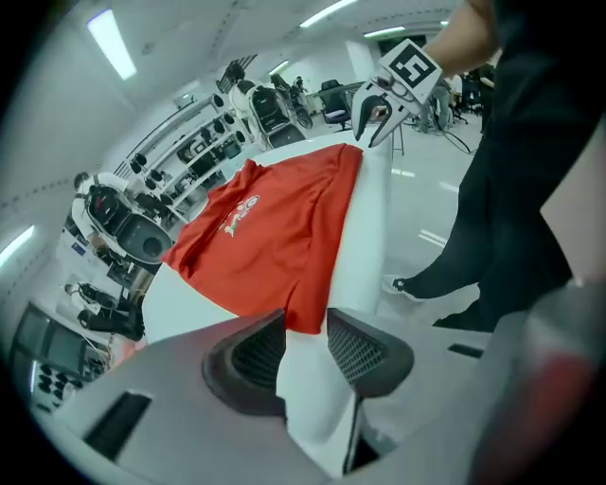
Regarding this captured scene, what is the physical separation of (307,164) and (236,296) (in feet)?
0.980

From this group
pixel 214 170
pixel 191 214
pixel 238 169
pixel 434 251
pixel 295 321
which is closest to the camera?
pixel 295 321

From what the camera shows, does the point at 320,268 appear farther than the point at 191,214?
No

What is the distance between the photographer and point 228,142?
1.804m

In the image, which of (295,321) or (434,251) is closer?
(295,321)

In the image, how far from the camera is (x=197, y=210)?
268.9 cm

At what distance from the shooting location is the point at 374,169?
0.227m

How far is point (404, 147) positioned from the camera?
5.262 feet

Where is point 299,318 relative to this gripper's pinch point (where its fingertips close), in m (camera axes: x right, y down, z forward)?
(-0.014, 0.026, 0.023)

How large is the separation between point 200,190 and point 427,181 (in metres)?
4.894

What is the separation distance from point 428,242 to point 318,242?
1.127 m

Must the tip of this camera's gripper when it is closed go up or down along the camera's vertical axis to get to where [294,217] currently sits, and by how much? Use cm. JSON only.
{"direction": "up", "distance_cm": 8.7}

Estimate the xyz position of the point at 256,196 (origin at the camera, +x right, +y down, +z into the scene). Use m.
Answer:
(-0.117, -0.102, 0.320)

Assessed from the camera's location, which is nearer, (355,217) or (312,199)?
(355,217)

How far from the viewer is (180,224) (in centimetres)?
297.1

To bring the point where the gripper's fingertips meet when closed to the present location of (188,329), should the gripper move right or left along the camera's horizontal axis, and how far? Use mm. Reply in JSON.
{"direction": "left", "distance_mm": 203}

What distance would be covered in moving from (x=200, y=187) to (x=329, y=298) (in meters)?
4.795

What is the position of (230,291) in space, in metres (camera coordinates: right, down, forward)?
(-0.108, 0.075, 0.185)

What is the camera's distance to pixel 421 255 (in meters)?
0.839

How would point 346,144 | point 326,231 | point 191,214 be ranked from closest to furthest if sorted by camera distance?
point 326,231
point 346,144
point 191,214

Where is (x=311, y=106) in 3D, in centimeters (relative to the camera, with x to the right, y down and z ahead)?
(22.8, -500.2, 422.0)

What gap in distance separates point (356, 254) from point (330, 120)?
297.1 centimetres

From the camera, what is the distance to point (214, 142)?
2139mm

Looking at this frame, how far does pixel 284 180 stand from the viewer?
0.306m

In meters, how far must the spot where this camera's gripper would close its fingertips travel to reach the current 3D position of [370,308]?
0.057

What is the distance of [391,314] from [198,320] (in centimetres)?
90.2

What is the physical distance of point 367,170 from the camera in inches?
9.05
